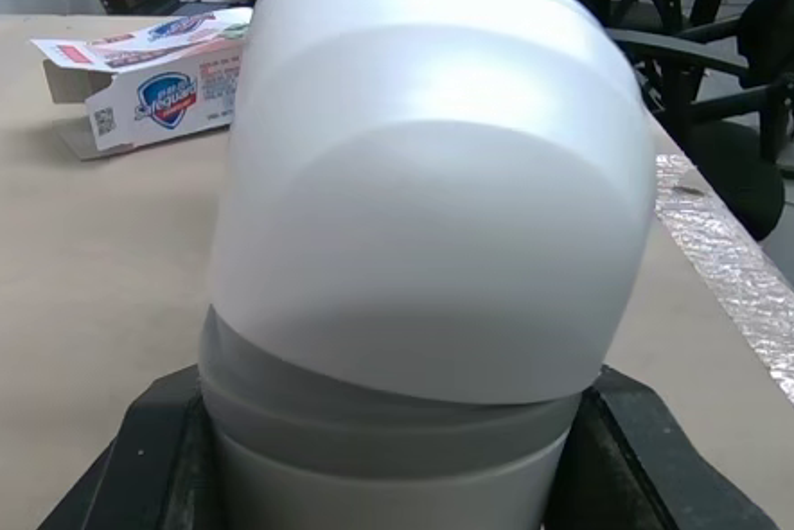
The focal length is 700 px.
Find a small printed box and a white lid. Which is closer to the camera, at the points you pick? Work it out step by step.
Small printed box: pixel (153, 85), depth ≈ 30.4 cm
White lid: pixel (433, 225), depth ≈ 6.0 cm
Comparison: 6.0 < 30.4
Answer: white lid
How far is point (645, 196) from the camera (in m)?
0.067
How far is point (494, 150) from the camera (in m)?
0.061
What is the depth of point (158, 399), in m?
0.080
